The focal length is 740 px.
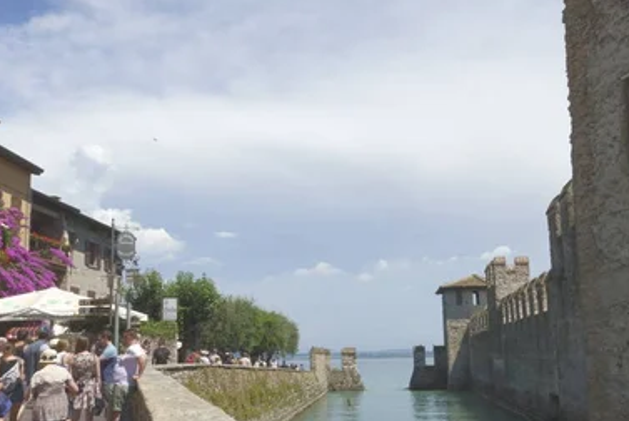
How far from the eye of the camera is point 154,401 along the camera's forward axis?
721 cm

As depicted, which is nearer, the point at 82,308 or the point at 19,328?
the point at 82,308

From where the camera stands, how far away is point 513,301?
1290 inches

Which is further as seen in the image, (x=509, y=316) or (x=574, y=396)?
(x=509, y=316)

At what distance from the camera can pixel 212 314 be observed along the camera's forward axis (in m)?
46.6

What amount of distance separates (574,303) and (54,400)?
1485cm

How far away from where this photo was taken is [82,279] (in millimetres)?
34165

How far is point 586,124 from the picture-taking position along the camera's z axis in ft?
49.0

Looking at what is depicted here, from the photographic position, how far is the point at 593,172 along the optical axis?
575 inches

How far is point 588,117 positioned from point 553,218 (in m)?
7.94

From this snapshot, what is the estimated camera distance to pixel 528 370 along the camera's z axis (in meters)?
29.8

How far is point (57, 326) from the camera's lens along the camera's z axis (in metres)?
18.9

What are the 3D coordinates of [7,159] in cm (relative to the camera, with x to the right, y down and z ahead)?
(-1114, -182, 2741)

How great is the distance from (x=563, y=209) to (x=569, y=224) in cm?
96

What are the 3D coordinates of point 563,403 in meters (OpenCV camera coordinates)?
(7.69, 5.96, 22.50)

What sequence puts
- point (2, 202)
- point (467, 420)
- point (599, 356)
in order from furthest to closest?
point (467, 420)
point (2, 202)
point (599, 356)

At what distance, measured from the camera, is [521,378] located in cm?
3126

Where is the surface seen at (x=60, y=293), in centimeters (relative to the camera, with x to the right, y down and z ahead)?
(-549, 180, 1615)

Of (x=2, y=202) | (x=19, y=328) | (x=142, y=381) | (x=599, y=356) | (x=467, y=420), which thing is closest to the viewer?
(x=142, y=381)

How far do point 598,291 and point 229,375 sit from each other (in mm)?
11203

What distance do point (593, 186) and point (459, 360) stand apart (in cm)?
4156

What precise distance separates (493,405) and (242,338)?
758 inches

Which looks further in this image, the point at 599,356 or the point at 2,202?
the point at 2,202
